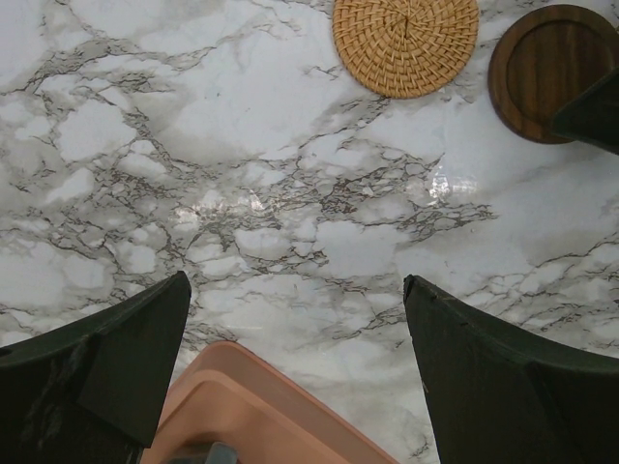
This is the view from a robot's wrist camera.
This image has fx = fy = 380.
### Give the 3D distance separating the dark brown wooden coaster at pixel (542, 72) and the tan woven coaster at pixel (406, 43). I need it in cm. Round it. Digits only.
9

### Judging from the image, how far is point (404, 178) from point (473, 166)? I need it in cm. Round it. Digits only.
5

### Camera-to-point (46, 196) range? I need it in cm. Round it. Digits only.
28

